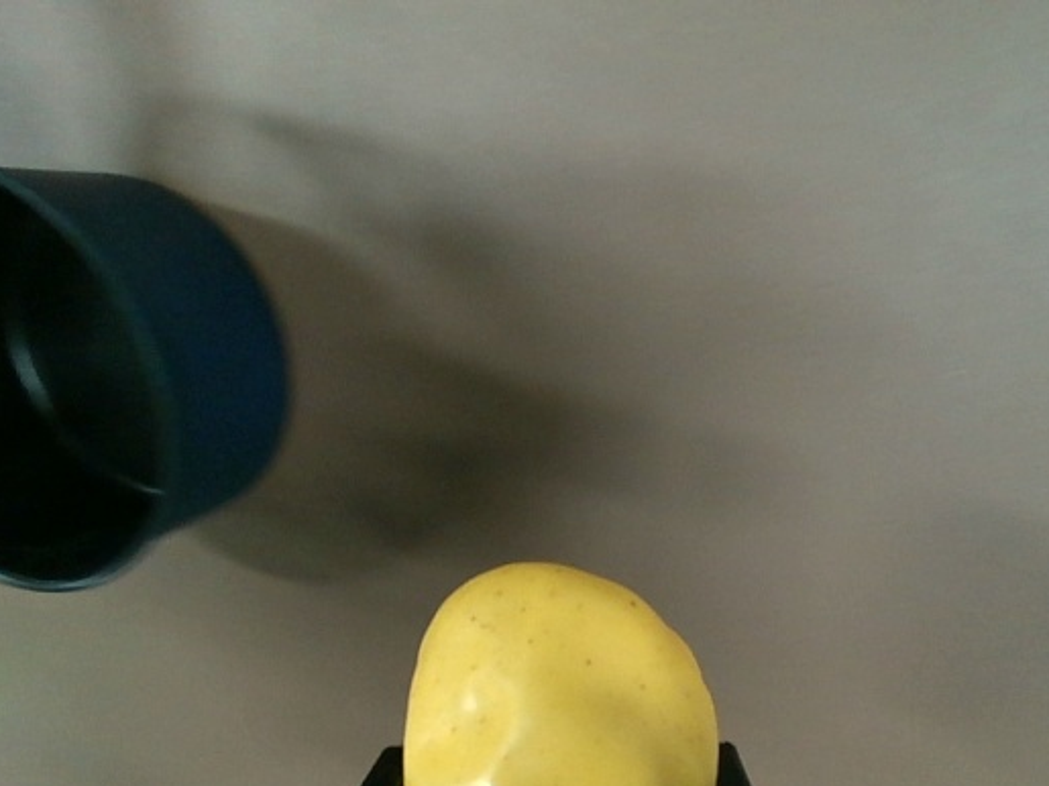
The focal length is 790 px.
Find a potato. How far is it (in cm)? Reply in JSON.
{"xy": [559, 738], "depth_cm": 11.9}
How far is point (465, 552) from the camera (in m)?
0.366
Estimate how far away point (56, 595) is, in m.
0.442
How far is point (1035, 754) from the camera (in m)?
0.329
